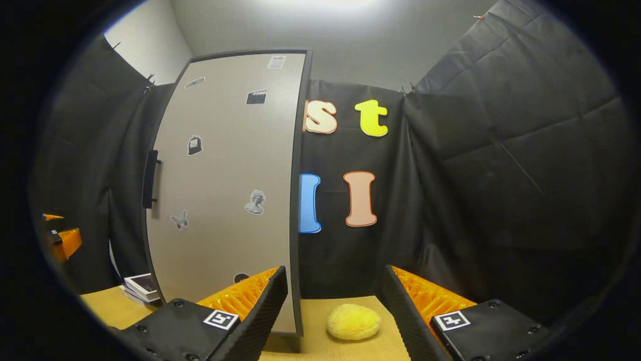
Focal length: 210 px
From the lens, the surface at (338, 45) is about 48 inches away.
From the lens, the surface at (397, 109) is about 43 inches away.
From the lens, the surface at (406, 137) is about 41 inches away.
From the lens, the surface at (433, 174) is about 32 inches away.
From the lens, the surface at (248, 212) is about 14 inches away.
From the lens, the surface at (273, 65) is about 17 inches away.
